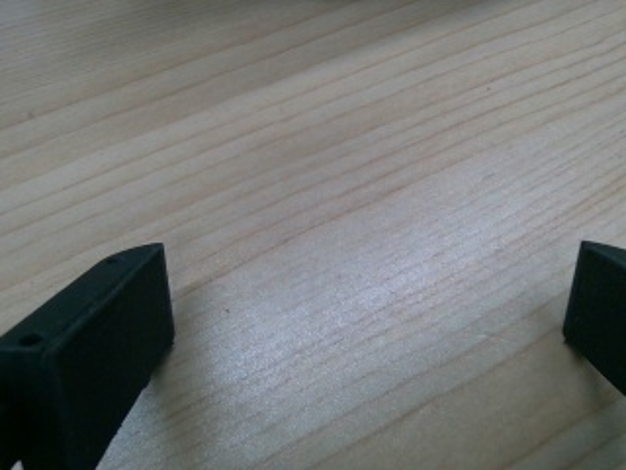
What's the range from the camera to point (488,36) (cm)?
Point (488,36) sits about 19.1 cm away.
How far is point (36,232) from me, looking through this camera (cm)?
Roughly 15.2 cm from the viewpoint.
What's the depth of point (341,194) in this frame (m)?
About 0.153 m.
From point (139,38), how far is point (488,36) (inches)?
It comes to 6.4 in.
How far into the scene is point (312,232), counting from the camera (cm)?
I'd say 14.7 cm.
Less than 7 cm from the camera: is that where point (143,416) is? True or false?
false
